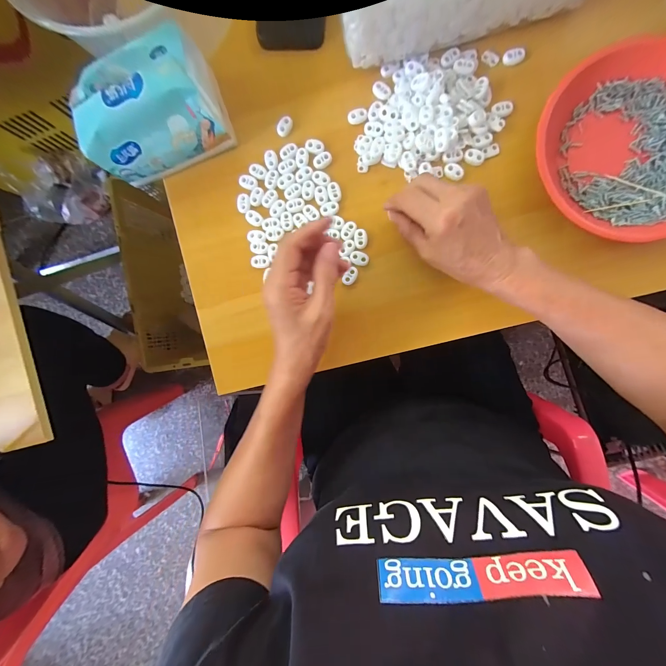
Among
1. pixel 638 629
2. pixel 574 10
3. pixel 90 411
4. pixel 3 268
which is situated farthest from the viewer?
pixel 90 411

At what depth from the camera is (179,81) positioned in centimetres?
27.3

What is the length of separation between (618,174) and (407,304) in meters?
0.26

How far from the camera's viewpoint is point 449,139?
12.01 inches

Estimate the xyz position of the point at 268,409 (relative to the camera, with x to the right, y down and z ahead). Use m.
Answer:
(-0.065, 0.077, 0.287)

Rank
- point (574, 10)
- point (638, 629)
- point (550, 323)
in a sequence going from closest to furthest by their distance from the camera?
point (638, 629) → point (550, 323) → point (574, 10)

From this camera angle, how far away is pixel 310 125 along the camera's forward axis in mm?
340

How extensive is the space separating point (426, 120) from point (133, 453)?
116.0 centimetres

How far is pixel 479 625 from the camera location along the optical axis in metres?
0.14

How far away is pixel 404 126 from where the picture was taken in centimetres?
31.7

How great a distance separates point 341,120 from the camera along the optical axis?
0.34 meters

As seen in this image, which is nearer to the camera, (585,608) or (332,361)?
(585,608)

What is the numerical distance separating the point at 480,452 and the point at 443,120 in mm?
350

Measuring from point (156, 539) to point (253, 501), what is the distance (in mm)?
994

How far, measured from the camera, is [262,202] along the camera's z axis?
34.2 cm

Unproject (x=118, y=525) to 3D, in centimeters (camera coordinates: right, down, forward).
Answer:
(-48.5, 43.5, 64.4)

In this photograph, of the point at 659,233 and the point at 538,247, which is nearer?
the point at 659,233

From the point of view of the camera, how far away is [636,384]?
257 mm

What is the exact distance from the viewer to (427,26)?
28.5 cm

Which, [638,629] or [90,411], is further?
[90,411]

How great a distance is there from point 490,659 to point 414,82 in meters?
0.46

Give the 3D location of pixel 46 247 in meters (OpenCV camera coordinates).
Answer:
(-0.946, -0.282, 0.940)

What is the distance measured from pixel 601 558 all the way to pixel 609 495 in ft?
0.14
